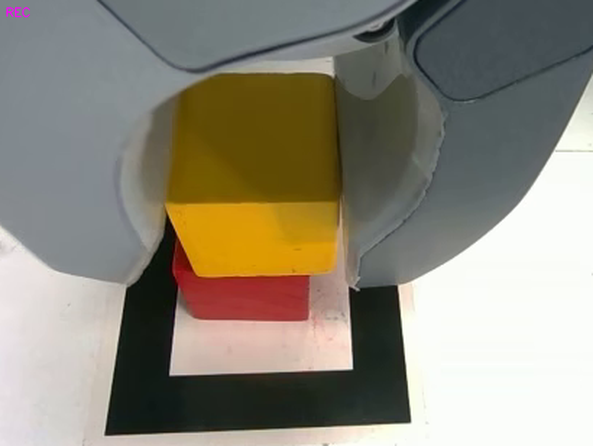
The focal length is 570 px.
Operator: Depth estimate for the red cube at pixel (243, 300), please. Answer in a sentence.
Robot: The depth is 18.7 cm.
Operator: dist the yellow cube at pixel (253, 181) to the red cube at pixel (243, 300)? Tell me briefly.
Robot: About 6.9 cm, straight-line.
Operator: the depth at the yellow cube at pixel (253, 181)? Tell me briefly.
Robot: Roughly 12.7 cm from the viewpoint.
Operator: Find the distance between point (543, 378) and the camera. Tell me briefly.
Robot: 18.7 cm from the camera.
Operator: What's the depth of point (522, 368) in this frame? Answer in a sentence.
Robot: I'd estimate 18.9 cm.
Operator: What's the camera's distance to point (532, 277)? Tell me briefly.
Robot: Roughly 20.6 cm.
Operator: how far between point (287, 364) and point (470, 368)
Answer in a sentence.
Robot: I'd say 6.3 cm.
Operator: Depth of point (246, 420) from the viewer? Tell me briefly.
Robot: Approximately 18.3 cm.
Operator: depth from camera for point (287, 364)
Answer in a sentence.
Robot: It's 19.2 cm away.
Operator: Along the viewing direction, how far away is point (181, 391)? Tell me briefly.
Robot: 18.9 cm.
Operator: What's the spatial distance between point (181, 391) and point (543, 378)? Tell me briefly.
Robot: Just about 12.3 cm.
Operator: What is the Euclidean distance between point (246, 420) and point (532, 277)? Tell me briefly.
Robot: Best guess: 11.6 cm.
